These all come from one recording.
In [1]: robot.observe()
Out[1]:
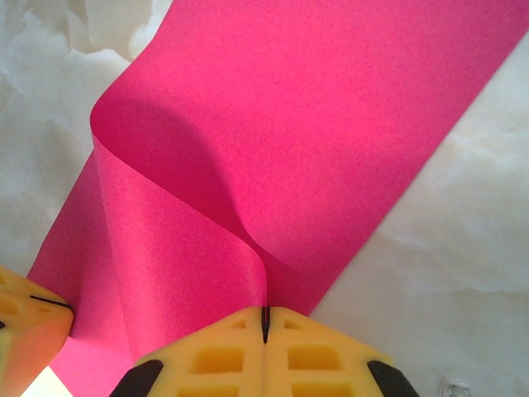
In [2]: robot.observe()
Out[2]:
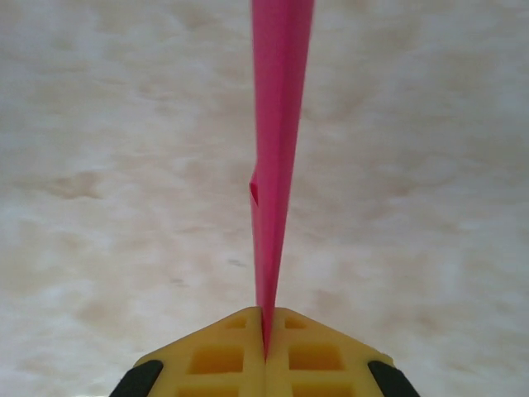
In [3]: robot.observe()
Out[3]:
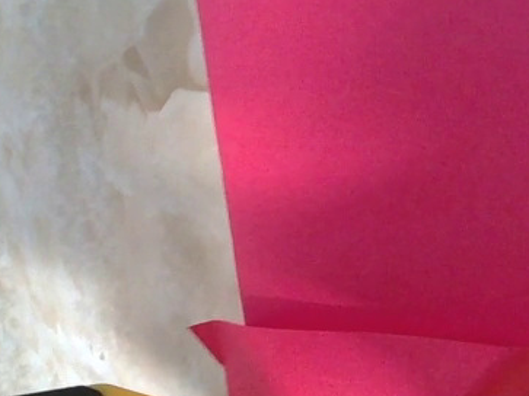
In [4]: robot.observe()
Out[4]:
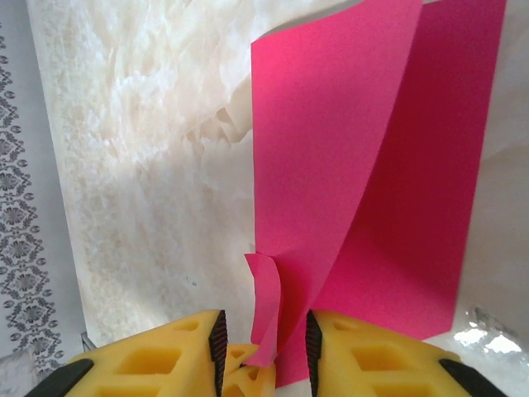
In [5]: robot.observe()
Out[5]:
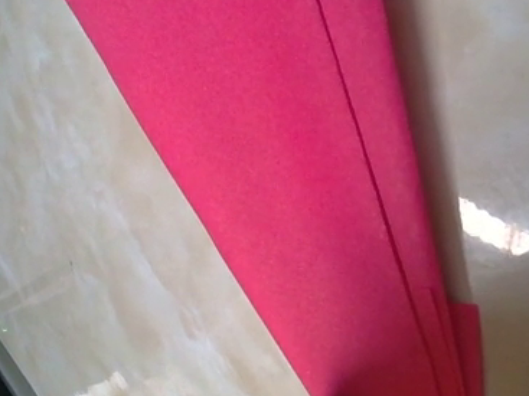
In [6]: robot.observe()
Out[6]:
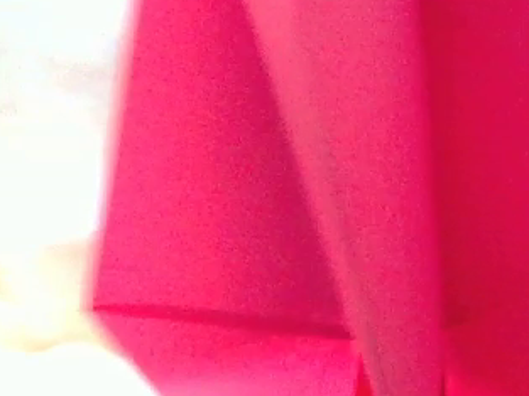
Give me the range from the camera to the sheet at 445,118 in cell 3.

About 9.4 cm

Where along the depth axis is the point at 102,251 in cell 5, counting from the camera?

About 15.5 cm

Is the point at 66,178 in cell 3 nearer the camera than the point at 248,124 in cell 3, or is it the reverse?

The point at 248,124 in cell 3

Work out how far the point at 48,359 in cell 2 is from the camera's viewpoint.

About 27.4 cm

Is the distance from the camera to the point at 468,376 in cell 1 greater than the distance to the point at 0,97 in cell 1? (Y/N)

N

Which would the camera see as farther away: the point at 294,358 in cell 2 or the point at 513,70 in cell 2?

The point at 513,70 in cell 2

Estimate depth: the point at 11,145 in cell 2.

About 30.5 cm

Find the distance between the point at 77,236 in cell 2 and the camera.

About 29.1 cm

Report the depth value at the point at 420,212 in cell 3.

About 10.1 cm

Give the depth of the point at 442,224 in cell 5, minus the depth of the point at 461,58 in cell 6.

-5.4 cm

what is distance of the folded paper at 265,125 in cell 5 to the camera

About 8.5 cm

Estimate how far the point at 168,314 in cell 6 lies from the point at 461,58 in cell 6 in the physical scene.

About 7.7 cm

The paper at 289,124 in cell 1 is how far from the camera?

About 9.6 cm

